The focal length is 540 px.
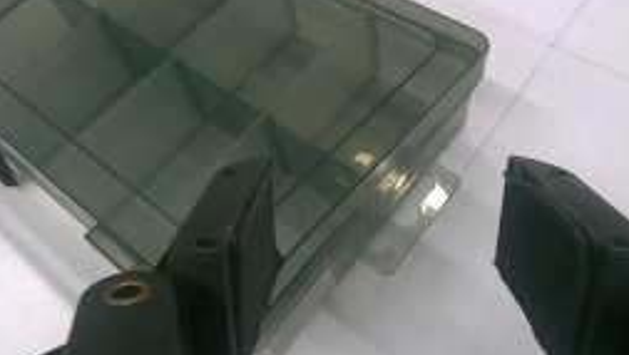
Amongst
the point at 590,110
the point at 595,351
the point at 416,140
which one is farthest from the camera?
the point at 590,110

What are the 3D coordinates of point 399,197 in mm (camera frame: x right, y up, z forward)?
(28, -6, 173)

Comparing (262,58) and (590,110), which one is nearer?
(590,110)

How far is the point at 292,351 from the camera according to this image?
18.9 cm

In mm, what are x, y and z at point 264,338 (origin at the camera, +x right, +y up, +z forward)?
(-15, -49, 165)

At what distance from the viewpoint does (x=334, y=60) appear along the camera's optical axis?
20.2 centimetres

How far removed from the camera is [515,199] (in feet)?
0.32

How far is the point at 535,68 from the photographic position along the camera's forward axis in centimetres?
23.2

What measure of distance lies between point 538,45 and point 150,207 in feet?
0.60

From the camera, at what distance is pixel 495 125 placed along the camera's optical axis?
22.1 centimetres

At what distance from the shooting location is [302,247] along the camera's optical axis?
0.518ft

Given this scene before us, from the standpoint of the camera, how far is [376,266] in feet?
0.54

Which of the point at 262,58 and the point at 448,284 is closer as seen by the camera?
the point at 448,284

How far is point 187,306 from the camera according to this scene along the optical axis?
0.08 m

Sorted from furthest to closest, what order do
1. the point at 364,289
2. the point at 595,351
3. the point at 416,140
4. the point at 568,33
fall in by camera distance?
the point at 568,33 → the point at 364,289 → the point at 416,140 → the point at 595,351

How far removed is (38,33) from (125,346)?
0.703ft

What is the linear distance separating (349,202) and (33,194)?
0.15 m

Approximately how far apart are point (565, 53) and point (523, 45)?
1.8 cm

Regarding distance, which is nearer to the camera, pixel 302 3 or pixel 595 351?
pixel 595 351

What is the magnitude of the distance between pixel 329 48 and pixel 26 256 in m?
0.15

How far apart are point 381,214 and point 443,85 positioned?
49 mm

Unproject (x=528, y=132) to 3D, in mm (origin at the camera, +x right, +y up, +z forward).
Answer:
(88, 18, 217)

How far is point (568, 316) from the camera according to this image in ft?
0.26
